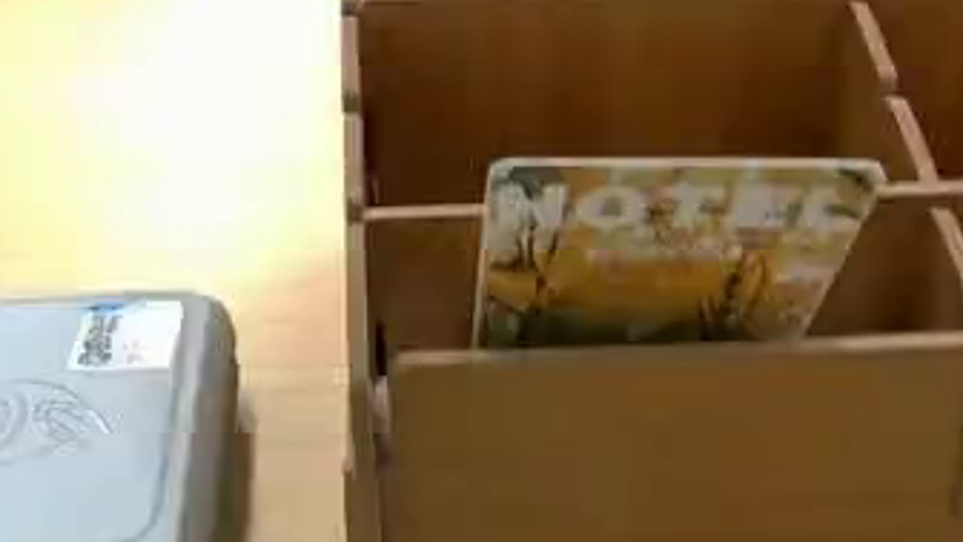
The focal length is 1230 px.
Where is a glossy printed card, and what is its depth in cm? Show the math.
Position in the image: (677, 253)
Edge pixels: (480, 253), (849, 253)
Span in the image = 849 - 480 = 369 px
Real span ≈ 5.3 cm
Depth = focal length × real span / span in the image = 1230 × 5.3 / 369 = 17.7 cm
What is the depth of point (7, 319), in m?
0.268
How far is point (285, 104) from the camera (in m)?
0.450
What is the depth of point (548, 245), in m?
0.176
